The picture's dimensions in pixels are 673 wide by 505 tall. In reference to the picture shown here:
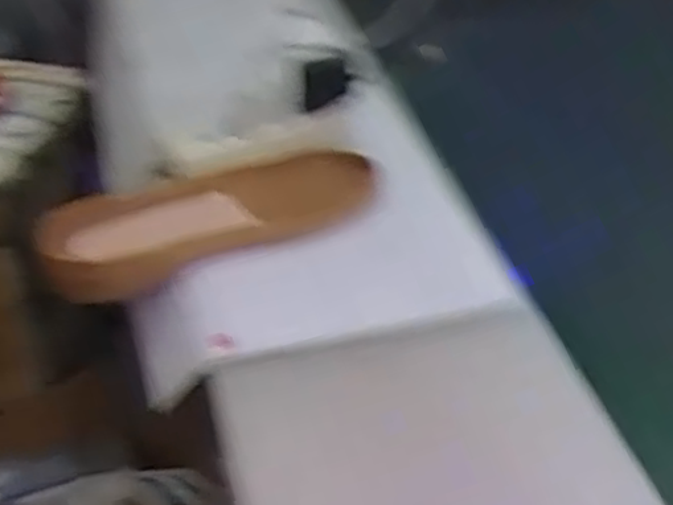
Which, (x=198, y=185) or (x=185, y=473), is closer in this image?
(x=198, y=185)

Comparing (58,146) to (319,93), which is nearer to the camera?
(319,93)

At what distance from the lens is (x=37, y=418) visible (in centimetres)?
116.1

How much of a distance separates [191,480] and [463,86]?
26.59 inches

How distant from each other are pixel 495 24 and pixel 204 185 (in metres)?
0.671

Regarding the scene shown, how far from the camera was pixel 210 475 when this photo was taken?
3.904 ft

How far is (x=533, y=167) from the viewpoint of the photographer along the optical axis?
1.259 m

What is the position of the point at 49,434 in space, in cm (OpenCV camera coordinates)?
(-37.4, 23.8, 117.1)

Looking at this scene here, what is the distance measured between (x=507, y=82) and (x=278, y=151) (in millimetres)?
587

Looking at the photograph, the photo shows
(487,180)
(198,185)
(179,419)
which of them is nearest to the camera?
(198,185)

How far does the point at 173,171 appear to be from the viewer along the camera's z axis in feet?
2.457

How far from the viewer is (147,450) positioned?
1170 millimetres

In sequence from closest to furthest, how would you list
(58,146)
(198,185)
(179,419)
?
(198,185) < (58,146) < (179,419)

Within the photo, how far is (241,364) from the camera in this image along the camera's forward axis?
1.915ft

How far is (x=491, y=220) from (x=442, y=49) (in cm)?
26.7

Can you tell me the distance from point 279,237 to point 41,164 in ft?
1.398

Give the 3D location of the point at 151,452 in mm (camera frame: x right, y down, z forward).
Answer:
(-243, 264, 1172)

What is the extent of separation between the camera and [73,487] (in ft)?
3.537

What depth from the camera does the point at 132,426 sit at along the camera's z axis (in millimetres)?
1165

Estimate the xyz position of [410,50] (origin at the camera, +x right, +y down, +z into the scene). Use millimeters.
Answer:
(107, -292, 1262)

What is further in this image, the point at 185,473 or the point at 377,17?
the point at 377,17

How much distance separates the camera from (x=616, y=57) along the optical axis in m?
1.210

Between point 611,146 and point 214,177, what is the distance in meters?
0.725
